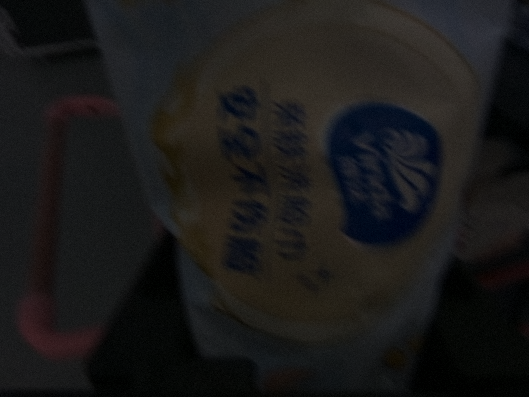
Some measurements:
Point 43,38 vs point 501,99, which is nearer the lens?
Point 501,99
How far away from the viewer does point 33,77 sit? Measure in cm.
Approx. 213.5 cm
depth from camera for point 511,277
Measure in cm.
Approx. 74.6 cm
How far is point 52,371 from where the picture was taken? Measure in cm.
Approx. 113.7 cm
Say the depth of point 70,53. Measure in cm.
Approx. 225.6 cm
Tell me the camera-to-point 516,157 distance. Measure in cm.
Approx. 74.7 cm
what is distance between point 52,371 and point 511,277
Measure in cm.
Approx. 130.9 cm
